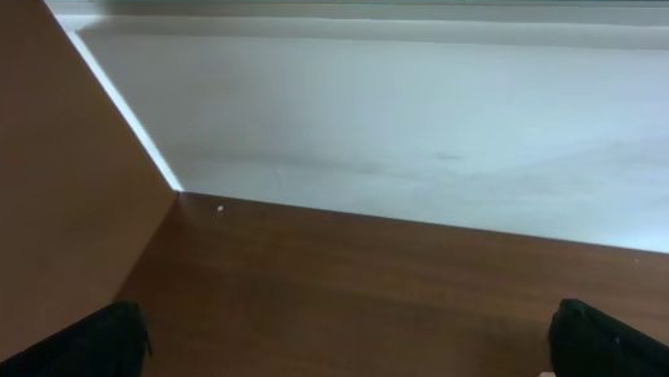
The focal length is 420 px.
Operator: Tell me how much more distant the surface at [28, 50] is than the surface at [72, 336]. Give it in metres.
Robot: 0.477 metres
Operator: What's the range from the camera to the surface at [481, 42]? Give it in metres.
Robot: 0.453 metres
Operator: Which is the more faraway one, the surface at [327, 230] or the surface at [615, 26]?
Robot: the surface at [327, 230]
Operator: Depth of the surface at [183, 3] from the viewer? Give it in metres.
Robot: 0.546 metres
Operator: What is the depth value of the surface at [133, 264]? Give it in metres.
Robot: 0.771 metres
